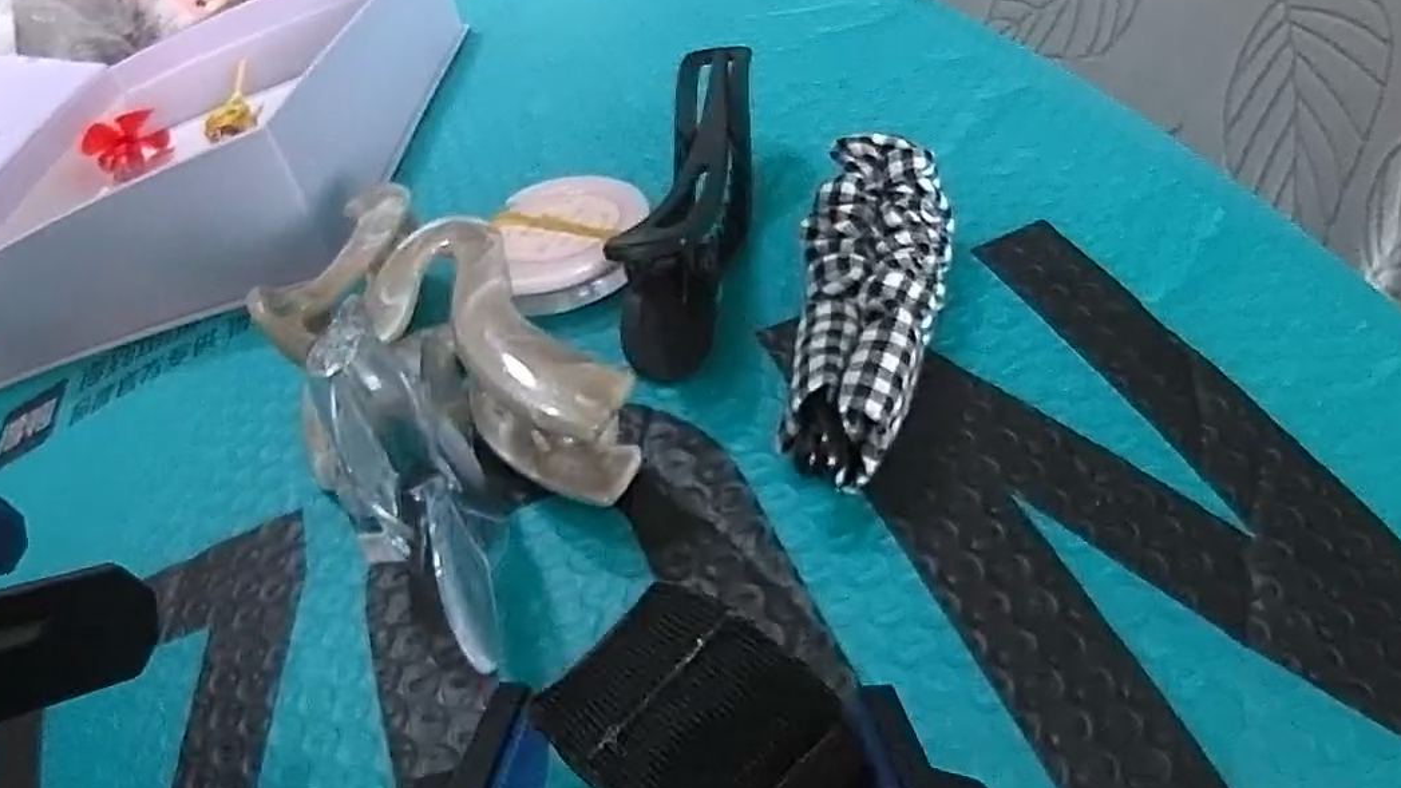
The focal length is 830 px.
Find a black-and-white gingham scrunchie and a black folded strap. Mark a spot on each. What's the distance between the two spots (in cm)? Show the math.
Black-and-white gingham scrunchie: pixel (869, 282), depth ≈ 16.3 cm
Black folded strap: pixel (699, 739), depth ≈ 9.4 cm
Gap across the image ≈ 8.0 cm
Depth gap = 16.3 - 9.4 = 6.9 cm
Distance = √(gap across the image² + depth gap²) = √(8.0² + 6.9²) = 10.6 cm
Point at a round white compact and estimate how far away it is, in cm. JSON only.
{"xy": [572, 236], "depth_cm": 20.6}
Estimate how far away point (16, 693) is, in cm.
8.5
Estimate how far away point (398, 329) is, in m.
0.161
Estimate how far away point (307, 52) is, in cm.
36.8
